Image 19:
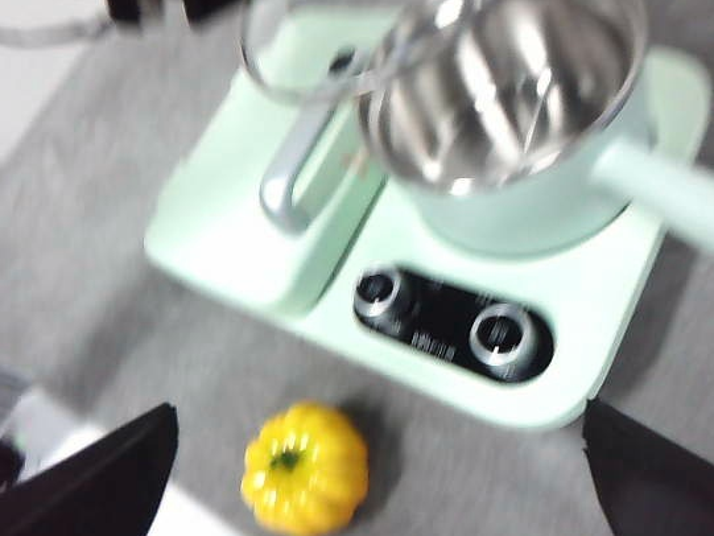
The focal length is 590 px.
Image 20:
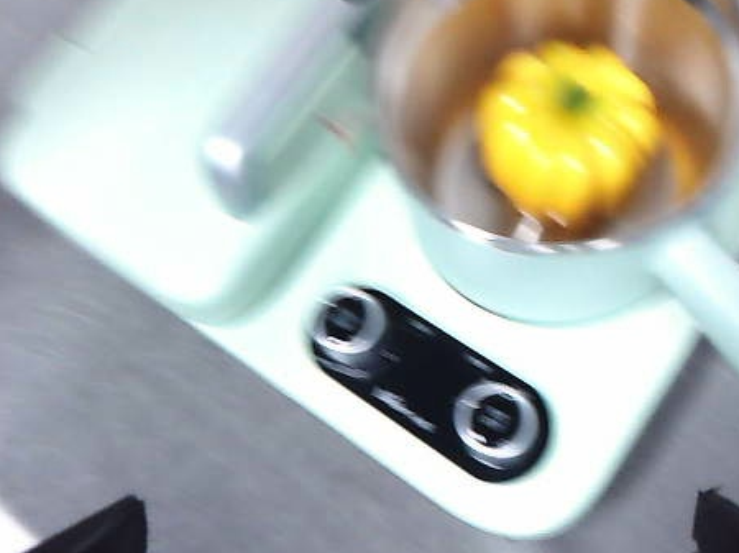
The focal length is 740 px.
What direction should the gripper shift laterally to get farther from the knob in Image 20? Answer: left
